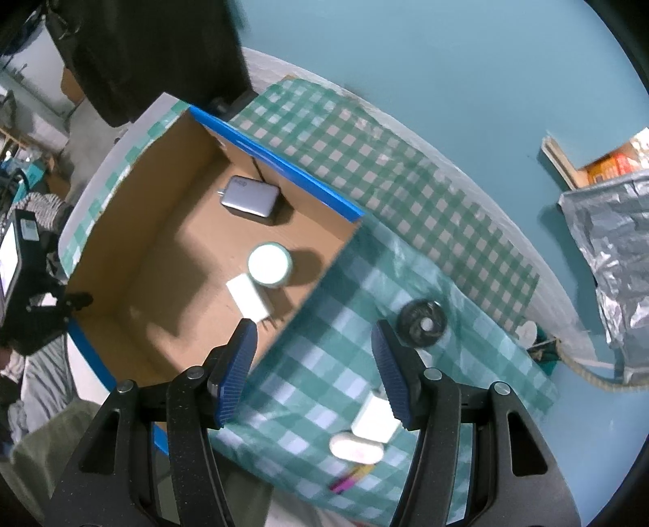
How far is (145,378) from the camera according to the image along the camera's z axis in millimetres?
239

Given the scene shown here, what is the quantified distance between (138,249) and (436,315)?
1.292 feet

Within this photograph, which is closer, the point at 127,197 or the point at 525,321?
the point at 127,197

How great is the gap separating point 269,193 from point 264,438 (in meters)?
0.314

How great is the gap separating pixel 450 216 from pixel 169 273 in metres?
0.702

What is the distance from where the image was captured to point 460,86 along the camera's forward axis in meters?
0.381

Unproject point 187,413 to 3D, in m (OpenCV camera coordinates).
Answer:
(-0.036, 0.043, 0.055)

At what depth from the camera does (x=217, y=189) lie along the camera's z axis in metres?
0.310

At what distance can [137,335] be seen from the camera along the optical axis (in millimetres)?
285

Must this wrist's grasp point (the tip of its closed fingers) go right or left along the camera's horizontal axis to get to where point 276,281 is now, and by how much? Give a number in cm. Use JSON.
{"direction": "left", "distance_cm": 3.7}

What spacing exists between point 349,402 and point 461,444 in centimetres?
21.6

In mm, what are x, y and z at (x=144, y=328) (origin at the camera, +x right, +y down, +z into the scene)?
(-241, 95, 286)

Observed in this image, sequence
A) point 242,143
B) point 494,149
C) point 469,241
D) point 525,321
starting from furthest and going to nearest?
1. point 525,321
2. point 469,241
3. point 494,149
4. point 242,143

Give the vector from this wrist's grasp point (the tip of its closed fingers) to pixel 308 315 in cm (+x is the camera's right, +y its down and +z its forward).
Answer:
(-0.8, 2.6, 16.3)

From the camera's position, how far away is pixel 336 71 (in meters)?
0.595

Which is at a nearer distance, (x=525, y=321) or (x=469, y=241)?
(x=469, y=241)

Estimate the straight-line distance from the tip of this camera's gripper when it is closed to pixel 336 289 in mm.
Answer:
169

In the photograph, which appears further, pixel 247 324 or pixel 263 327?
pixel 263 327

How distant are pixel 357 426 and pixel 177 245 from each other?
1.078 ft

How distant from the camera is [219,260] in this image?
299 mm

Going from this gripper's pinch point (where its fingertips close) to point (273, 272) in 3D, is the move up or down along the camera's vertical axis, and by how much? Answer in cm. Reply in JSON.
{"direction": "up", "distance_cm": 2.7}

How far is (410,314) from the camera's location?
269 mm

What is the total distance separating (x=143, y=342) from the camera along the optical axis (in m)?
0.284

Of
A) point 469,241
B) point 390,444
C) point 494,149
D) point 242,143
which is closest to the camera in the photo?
point 242,143

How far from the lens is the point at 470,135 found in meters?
0.481

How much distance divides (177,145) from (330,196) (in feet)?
0.637

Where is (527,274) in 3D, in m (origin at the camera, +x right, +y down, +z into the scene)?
(0.709, 0.041, 0.611)
